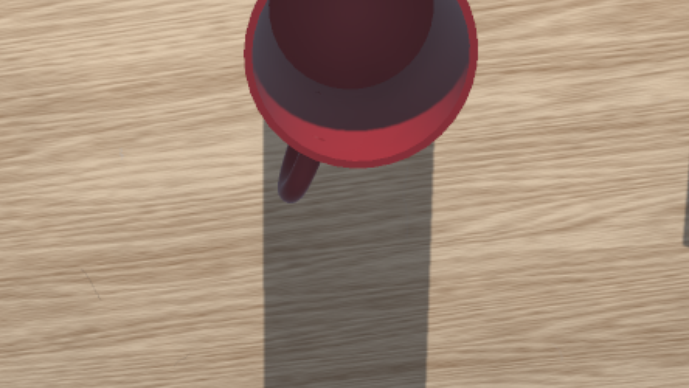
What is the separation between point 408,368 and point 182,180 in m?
0.17

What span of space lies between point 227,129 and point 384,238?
0.10 metres

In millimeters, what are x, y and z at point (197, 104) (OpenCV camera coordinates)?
(-75, -46, 424)

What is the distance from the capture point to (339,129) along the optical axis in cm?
35.5

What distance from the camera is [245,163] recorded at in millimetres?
437

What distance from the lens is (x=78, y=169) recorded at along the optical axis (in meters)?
0.43

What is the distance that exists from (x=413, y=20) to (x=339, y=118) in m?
0.07

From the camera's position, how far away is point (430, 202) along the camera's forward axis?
44.8 centimetres

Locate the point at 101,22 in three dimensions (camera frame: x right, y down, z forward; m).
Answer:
(-0.119, -0.084, 0.407)

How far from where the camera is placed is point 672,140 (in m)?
0.44

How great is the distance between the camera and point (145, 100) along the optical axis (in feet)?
1.39

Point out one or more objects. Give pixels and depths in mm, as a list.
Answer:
- mug [357,55]: 413 mm

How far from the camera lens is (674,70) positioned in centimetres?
42.4

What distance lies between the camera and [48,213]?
1.458 ft
